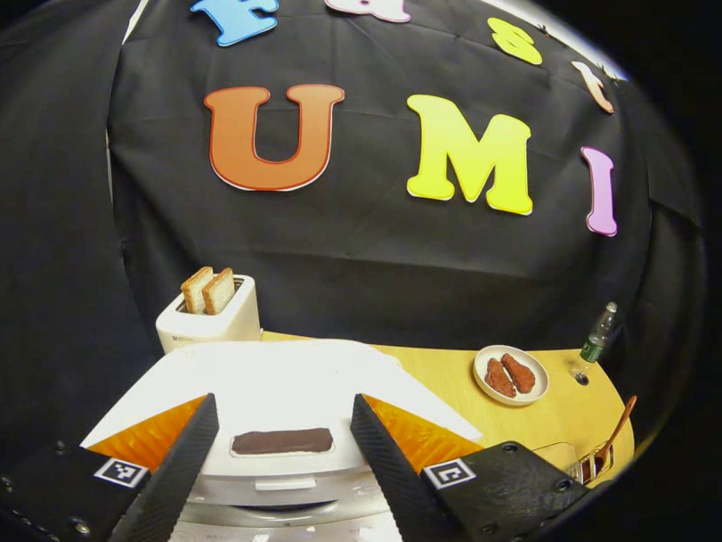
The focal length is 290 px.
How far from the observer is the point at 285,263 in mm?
621

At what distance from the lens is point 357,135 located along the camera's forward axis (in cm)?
56.0

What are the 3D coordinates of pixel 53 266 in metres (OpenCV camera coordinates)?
(-0.642, -0.028, 0.336)

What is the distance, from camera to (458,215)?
62.9 centimetres

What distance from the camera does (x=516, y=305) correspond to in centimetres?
72.7

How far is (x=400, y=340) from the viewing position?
730 mm

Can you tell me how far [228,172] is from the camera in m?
0.545

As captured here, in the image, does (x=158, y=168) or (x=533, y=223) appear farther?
(x=533, y=223)

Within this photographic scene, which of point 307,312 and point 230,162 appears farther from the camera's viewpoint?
point 307,312

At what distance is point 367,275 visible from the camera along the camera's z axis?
25.81 inches

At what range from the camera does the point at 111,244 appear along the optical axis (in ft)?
1.605

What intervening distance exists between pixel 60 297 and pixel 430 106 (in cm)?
98.0

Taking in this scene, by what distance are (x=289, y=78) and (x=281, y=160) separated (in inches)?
9.22

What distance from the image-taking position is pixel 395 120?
0.553 meters

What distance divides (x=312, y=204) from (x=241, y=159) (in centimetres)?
20.0

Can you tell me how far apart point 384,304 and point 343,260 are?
0.523 ft

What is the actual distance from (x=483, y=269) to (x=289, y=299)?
489 mm

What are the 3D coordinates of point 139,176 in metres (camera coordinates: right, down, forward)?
(-0.499, -0.271, 0.483)

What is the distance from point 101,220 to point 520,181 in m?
1.021

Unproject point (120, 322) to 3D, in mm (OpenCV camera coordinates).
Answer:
(-617, 148, 534)

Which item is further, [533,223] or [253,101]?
[533,223]
